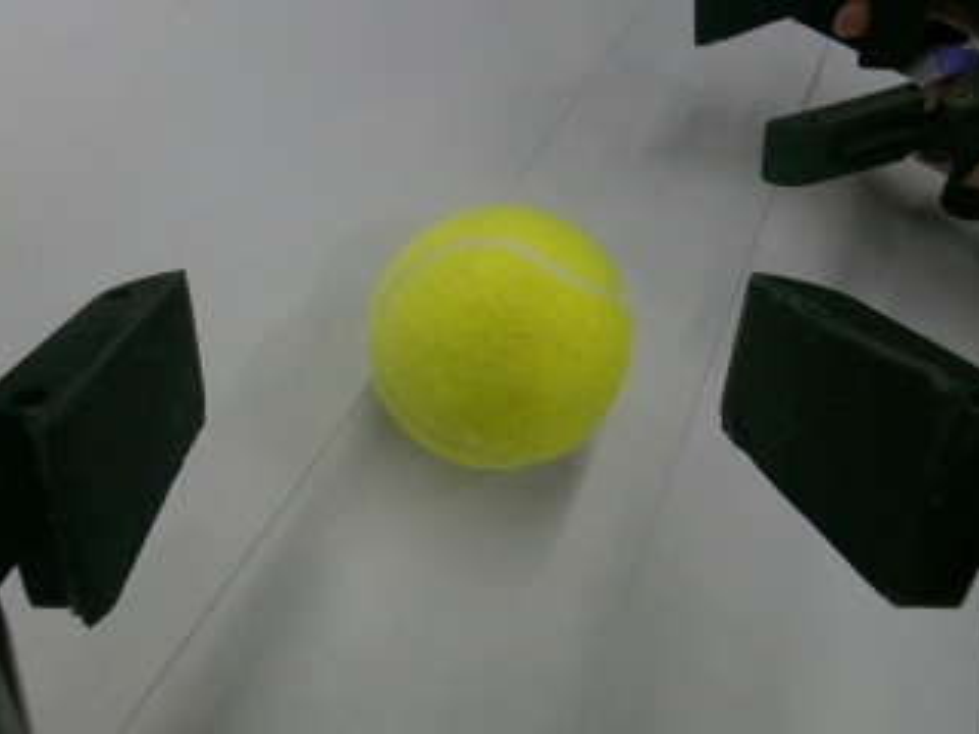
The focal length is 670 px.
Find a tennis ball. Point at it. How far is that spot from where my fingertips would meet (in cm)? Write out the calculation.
Where the fingertips would meet: pixel (451, 338), depth ≈ 10.8 cm
Tennis ball: pixel (500, 328), depth ≈ 14.2 cm
Forward = object depth − fingertip depth = 14.2 − 10.8 = 3.4 cm
Right of the fingertips ≈ 1.2 cm
Down from the fingertips ≈ -0.4 cm
Total distance = √(forward² + right² + down²) = √(3.4² + 1.2² + (-0.4)²) = 3.6 cm
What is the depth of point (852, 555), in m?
0.08
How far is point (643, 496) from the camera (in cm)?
20.0
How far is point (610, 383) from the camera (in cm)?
15.4
